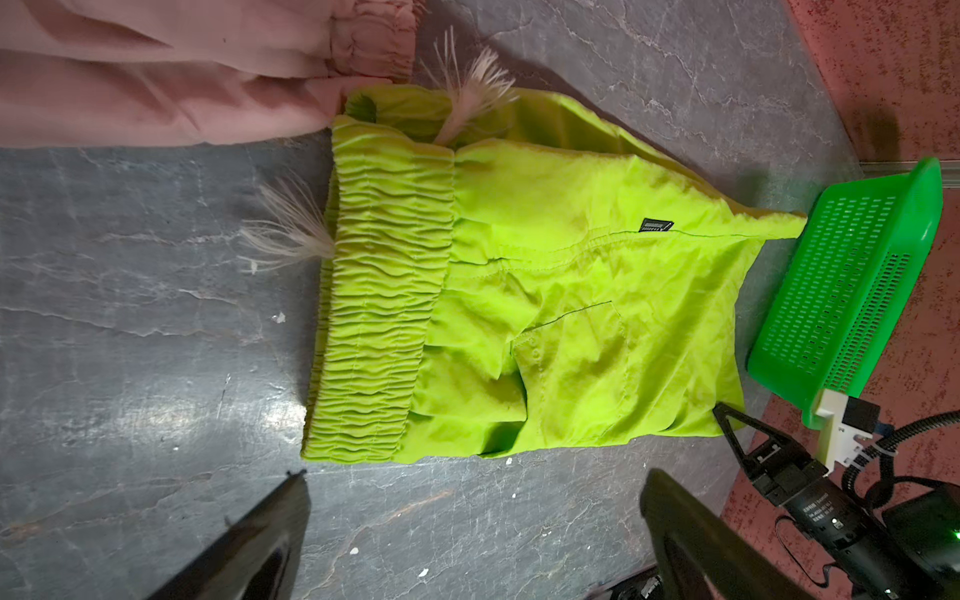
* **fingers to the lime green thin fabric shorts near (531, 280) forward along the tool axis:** 167 mm.
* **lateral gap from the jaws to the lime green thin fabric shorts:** 44 mm to the right.
